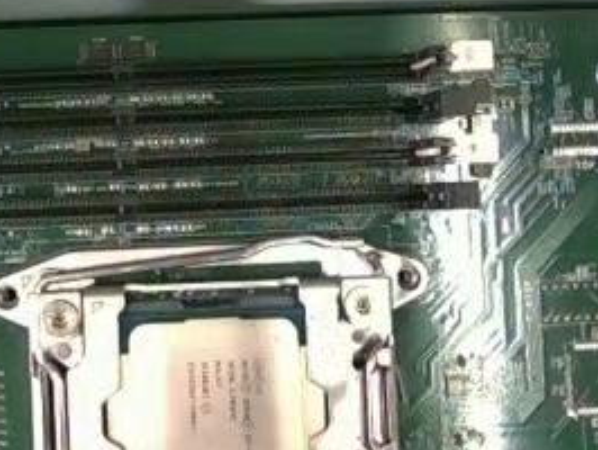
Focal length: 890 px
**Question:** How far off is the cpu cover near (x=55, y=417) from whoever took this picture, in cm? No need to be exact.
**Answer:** 20 centimeters

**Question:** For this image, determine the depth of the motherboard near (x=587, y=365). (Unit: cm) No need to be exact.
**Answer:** 22 centimeters

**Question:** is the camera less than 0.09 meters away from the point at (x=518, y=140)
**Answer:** no

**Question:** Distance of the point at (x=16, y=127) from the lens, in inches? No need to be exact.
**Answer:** 8 inches

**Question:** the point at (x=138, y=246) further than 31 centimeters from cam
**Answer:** no

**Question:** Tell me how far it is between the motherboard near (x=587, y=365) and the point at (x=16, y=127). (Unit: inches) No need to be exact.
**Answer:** 6 inches

